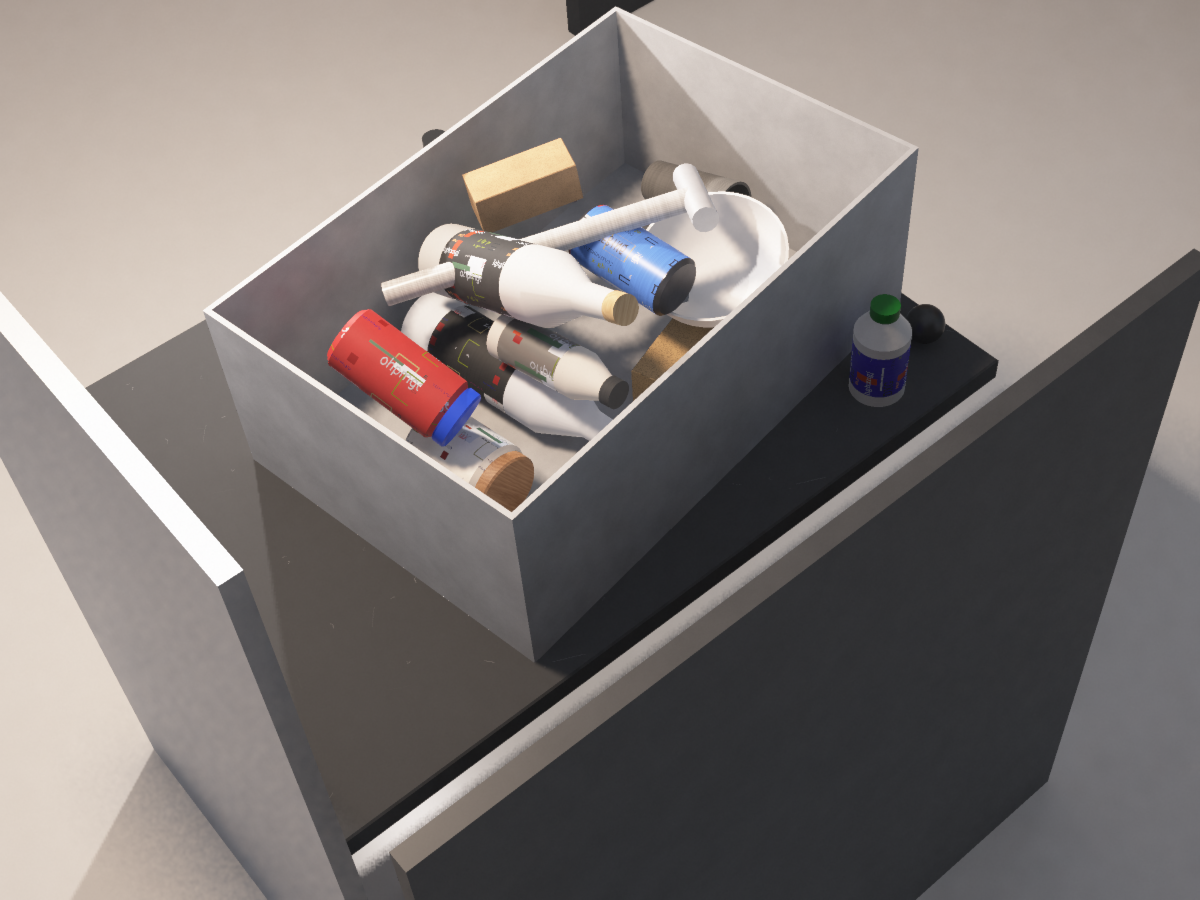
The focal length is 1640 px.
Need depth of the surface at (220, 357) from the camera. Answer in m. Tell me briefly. About 1.59 m from the camera.
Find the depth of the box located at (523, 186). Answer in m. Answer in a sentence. The depth is 1.67 m.
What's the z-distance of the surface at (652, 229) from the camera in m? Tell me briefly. Roughly 1.72 m.
